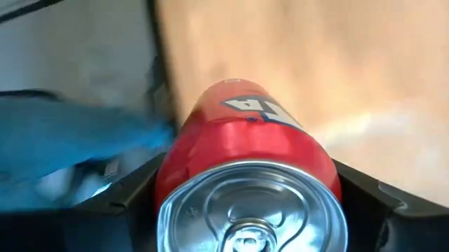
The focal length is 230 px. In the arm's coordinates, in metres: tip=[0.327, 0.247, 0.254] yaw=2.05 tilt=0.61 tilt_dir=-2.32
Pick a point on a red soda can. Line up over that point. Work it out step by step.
Red soda can: at (249, 150)
Where the gripper would land: (246, 164)
Error right in the picture ≈ 0.006 m
Error up in the picture ≈ 0.003 m
Picture right, in the arm's axes = (cos(yaw), sin(yaw)) = (cos(2.05), sin(2.05)) = (-0.461, 0.887)
Picture up, in the arm's axes = (-sin(yaw), cos(yaw)) = (-0.887, -0.461)
Move = error right × picture right + error up × picture up = 0.006 × (-0.461, 0.887) + 0.003 × (-0.887, -0.461) = (-0.005, 0.004) m
New position = tip + move = (0.327, 0.247) + (-0.005, 0.004) = (0.322, 0.251) m
Distance to move = √((-0.005)² + 0.004²) = 0.006 m
Already lined up (within 0.02 m)? 0.006 < 0.02, so yes
